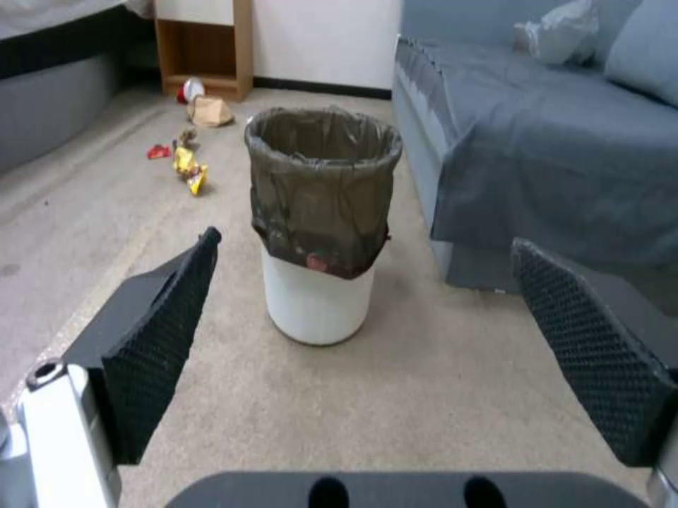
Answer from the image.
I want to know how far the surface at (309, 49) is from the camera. The depth is 183.5 cm.
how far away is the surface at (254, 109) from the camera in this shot I'd estimate 161.9 cm.
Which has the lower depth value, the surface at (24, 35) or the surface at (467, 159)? The surface at (467, 159) is closer to the camera.
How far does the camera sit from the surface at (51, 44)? Looks like 107.8 cm.
